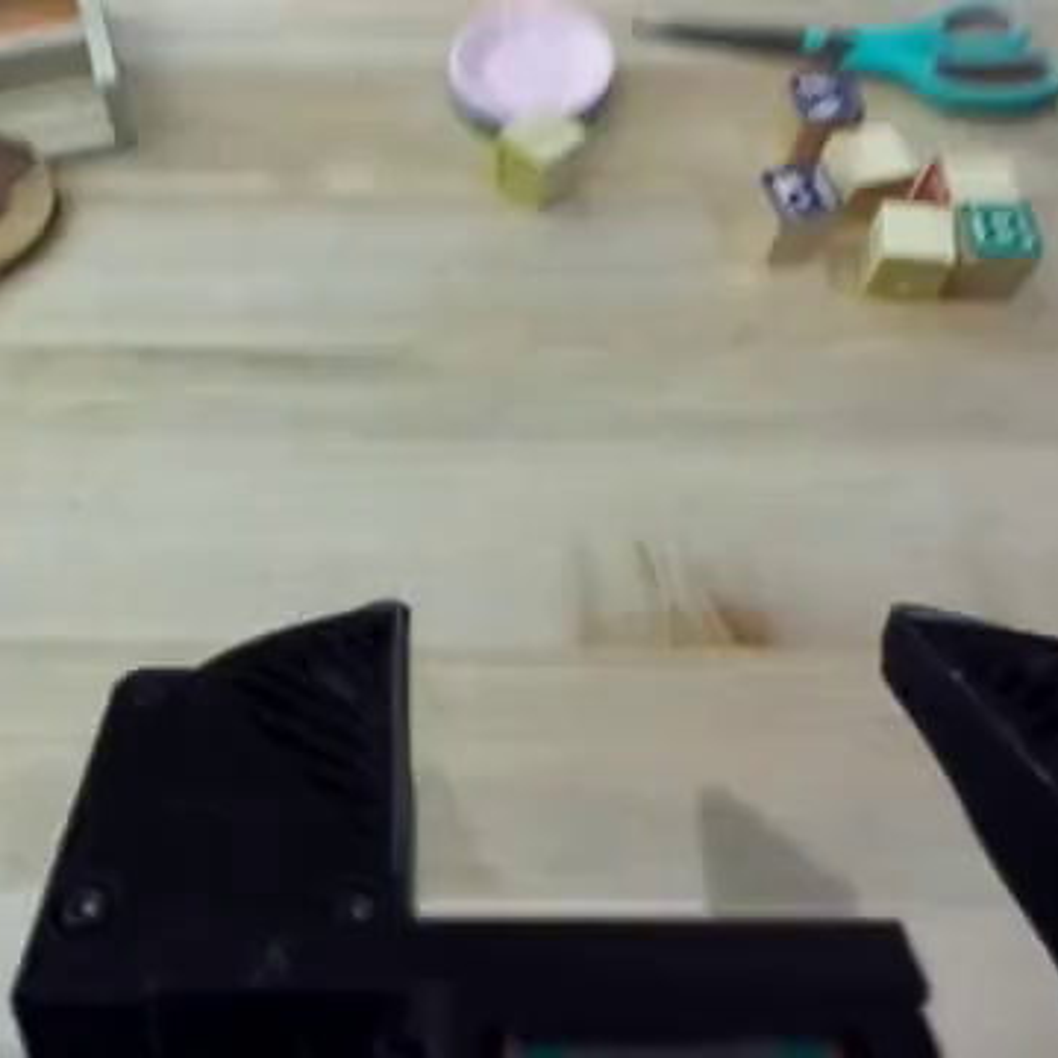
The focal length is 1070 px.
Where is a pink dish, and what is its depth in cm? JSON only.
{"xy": [533, 57], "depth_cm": 53.7}
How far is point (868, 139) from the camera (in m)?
0.48
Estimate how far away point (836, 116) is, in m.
0.48
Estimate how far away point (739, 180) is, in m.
0.51
